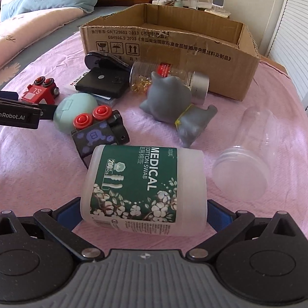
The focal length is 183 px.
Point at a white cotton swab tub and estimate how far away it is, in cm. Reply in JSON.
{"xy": [144, 188], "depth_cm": 11.6}
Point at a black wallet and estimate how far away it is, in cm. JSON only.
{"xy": [102, 82], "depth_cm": 21.5}
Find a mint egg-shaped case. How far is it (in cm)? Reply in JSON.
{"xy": [73, 110], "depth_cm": 18.3}
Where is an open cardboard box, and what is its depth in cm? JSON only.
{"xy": [171, 42], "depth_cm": 19.0}
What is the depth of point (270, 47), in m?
0.845
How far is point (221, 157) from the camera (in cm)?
13.8
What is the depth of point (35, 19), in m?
0.509
